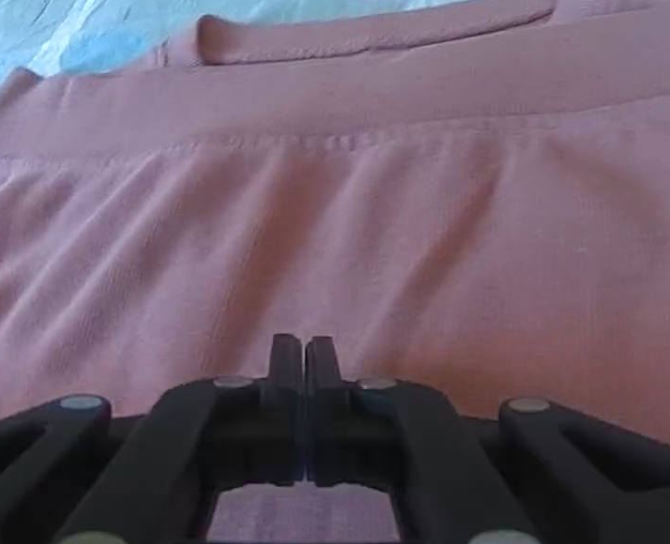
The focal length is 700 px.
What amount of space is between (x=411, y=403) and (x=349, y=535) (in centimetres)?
7.0

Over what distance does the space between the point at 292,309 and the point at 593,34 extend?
154 millimetres

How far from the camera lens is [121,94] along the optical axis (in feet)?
1.01

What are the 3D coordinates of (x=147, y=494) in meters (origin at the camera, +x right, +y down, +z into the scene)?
(-0.020, 0.024, 0.071)

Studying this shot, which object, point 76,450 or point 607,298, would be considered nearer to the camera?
point 76,450

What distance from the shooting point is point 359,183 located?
231 mm

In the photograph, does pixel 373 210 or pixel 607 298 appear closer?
pixel 607 298

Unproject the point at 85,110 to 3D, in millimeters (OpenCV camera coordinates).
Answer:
(-118, -75, 312)

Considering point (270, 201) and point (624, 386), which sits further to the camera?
point (270, 201)

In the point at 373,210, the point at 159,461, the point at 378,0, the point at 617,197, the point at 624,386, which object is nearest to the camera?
the point at 159,461

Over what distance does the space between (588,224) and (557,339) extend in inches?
1.56

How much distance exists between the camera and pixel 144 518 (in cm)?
6.6

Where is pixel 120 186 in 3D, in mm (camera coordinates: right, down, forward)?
(-84, -33, 265)

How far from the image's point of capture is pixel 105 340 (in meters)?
0.22

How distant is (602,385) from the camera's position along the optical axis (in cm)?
16.9

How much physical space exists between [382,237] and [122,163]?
0.402 feet

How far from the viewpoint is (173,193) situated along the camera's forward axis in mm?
243

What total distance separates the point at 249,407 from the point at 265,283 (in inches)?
4.30

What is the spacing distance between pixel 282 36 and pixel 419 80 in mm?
83

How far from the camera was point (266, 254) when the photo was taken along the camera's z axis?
0.22 metres

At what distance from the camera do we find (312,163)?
238mm

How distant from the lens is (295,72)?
286 mm

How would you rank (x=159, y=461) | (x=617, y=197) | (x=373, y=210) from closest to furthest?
(x=159, y=461) → (x=617, y=197) → (x=373, y=210)
